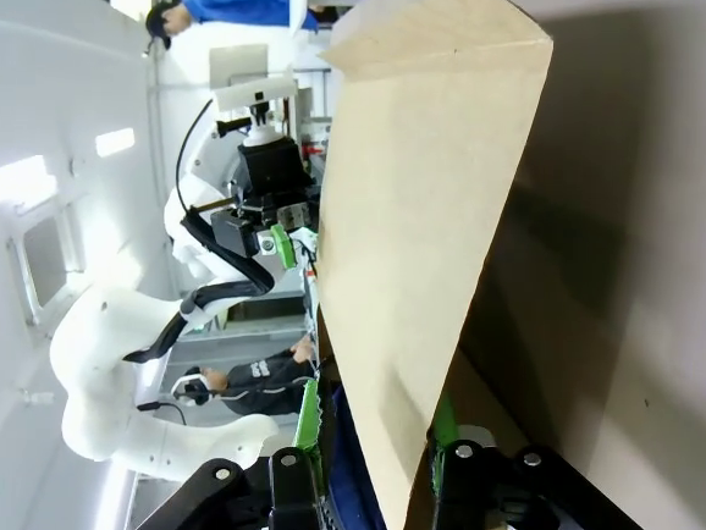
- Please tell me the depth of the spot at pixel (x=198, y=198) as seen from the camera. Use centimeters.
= 45.2
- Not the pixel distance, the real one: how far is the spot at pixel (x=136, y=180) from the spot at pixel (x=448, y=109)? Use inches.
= 192.7
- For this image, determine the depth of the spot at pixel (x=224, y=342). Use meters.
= 5.209
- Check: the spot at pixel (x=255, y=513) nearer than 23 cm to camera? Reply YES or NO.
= YES
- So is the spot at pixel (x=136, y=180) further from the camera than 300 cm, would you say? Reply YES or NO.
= YES
